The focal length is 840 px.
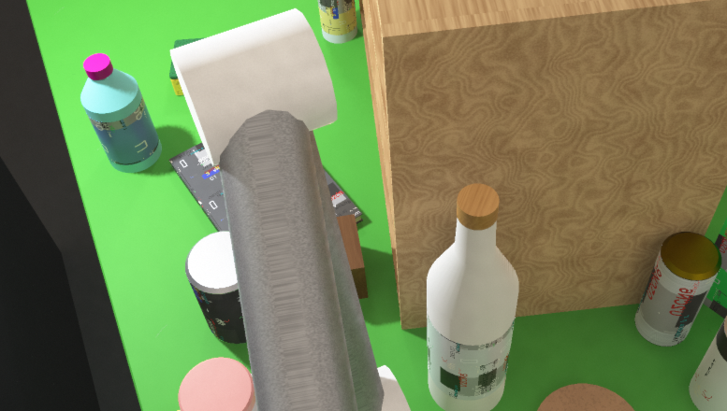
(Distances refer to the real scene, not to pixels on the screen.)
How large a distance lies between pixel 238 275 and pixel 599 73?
29.8 centimetres

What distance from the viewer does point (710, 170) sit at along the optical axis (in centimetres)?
71.5

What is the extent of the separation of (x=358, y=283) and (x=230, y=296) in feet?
0.476

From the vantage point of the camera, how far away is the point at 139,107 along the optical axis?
38.86 inches

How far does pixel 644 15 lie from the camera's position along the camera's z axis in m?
0.571

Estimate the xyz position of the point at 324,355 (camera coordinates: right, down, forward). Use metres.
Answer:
(-0.023, 0.088, 0.496)

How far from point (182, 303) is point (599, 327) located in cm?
44.5

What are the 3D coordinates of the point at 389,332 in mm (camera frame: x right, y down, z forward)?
(27, 133, 887)

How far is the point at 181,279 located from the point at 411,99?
1.434 ft

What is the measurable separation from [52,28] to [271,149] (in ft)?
2.775

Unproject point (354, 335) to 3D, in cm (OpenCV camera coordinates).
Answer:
(-0.7, 9.9, 64.1)

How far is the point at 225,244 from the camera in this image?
83.5 centimetres

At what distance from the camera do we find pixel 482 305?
66.8cm

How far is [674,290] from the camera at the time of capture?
77.3 cm

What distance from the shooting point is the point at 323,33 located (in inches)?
45.85

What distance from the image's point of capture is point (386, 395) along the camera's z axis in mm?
700

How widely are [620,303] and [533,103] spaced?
341 mm

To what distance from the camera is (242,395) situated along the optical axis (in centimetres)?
71.8
